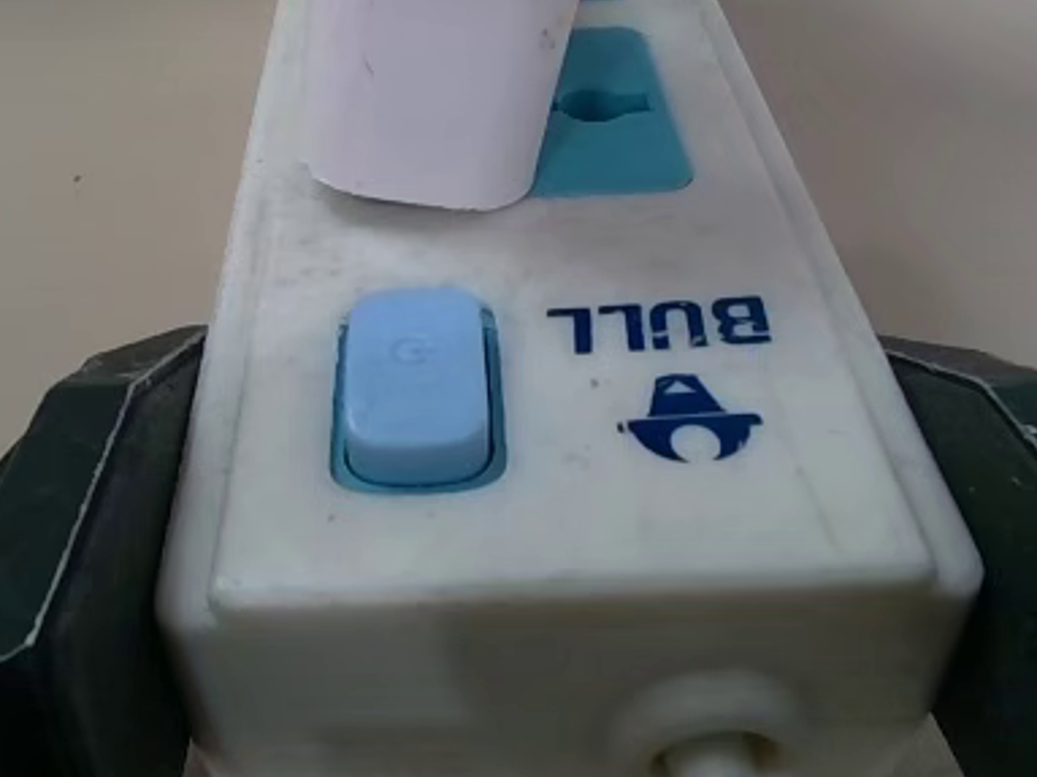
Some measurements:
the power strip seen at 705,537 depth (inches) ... 3
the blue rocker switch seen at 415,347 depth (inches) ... 3
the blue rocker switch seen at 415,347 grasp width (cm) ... 1
